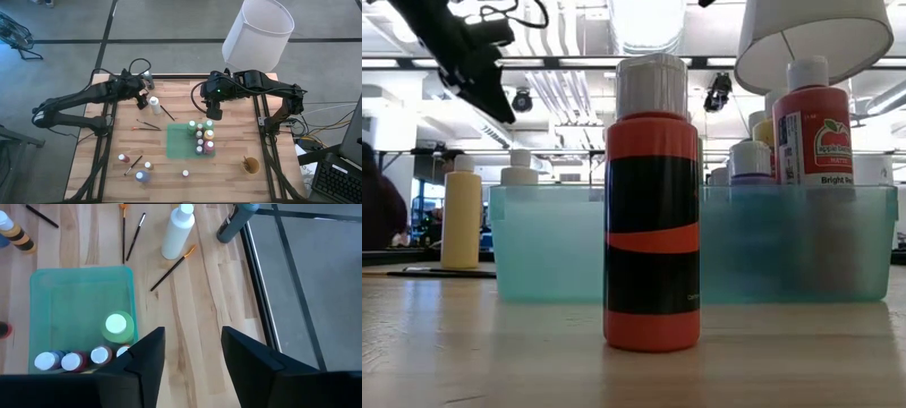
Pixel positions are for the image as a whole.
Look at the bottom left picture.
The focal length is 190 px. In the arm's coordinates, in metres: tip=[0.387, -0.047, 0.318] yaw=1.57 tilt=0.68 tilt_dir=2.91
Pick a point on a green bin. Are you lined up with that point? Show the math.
Green bin: at (39, 286)
Where the gripper would land, going straight down: (157, 354)
Gap right in the picture ≈ -0.245 m
Gap up in the picture ≈ 0.127 m
Picture right, in the arm's axes = (cos(yaw), sin(yaw)) = (cos(1.57), sin(1.57)) = (0.001, 1.000)
Picture up, in the arm's axes = (-sin(yaw), cos(yaw)) = (-1.000, 0.001)
Move = gap right × picture right + gap up × picture up = -0.245 × (0.001, 1.000) + 0.127 × (-1.000, 0.001) = (-0.127, -0.245) m
Goal = tip + move = (0.387, -0.047) + (-0.127, -0.245) = (0.260, -0.292) m
Distance to move = √((-0.127)² + (-0.245)²) = 0.276 m
Lined up (within 0.02 m)? 0.276 ≥ 0.02, so no
